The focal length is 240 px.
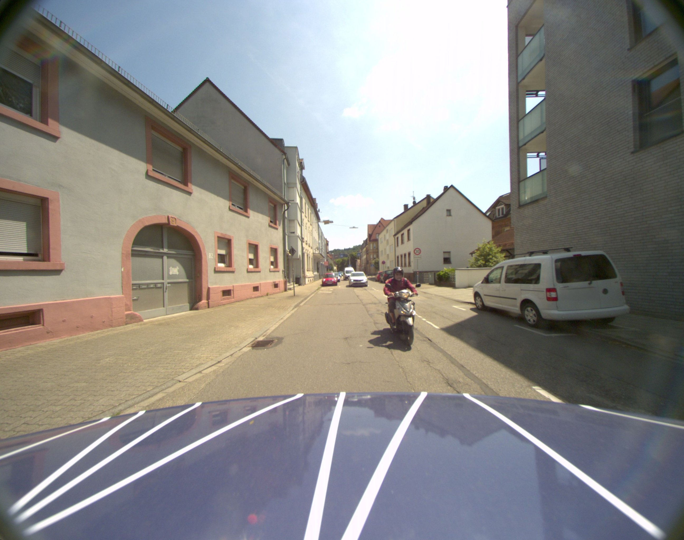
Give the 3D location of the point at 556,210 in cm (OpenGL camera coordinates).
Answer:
(801, 234, -902)

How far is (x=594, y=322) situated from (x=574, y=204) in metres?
5.38

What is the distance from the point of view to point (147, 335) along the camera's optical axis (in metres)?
6.36

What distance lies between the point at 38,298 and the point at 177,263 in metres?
3.93

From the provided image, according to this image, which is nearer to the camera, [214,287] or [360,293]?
[214,287]

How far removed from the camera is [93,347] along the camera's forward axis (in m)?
5.34

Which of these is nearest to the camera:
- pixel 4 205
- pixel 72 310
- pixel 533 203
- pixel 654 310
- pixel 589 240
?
pixel 4 205

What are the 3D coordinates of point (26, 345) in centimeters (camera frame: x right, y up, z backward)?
(-642, -148, -487)

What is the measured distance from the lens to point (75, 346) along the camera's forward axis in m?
5.40

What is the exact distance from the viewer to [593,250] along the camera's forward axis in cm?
773

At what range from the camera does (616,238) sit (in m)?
7.05

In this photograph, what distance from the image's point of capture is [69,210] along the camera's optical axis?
5614 millimetres

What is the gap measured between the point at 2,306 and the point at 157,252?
3.77 m

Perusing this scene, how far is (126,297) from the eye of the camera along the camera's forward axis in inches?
270

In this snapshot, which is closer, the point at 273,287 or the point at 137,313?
the point at 137,313

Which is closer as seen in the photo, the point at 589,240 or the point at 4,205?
the point at 4,205

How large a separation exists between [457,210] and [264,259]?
2370 cm

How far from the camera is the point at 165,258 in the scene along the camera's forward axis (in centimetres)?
843

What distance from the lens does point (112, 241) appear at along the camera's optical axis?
21.3 feet

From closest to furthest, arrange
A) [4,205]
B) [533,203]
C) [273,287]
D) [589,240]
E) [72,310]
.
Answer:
[4,205], [72,310], [589,240], [533,203], [273,287]

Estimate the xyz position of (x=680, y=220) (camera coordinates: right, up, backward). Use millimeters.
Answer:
(8029, 1251, -5711)

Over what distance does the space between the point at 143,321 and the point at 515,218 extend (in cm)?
1527

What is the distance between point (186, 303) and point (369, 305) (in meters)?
7.47
